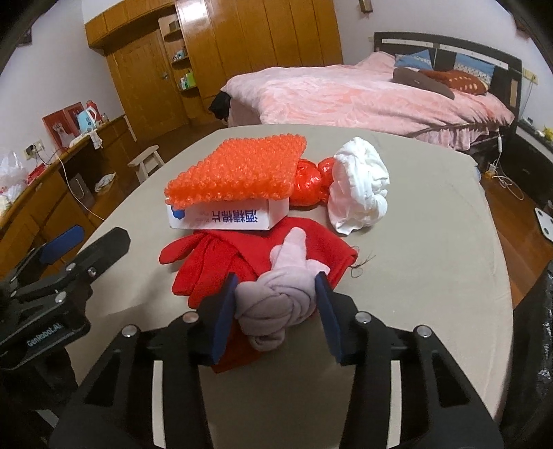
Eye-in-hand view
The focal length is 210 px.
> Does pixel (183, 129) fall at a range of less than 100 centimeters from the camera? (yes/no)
No.
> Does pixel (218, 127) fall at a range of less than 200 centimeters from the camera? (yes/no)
No.
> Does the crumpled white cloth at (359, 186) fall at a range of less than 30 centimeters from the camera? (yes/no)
Yes.
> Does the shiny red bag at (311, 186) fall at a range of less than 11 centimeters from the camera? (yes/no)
No.
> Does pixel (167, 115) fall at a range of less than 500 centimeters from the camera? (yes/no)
Yes.
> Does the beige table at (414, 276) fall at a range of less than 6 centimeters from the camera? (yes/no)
No.
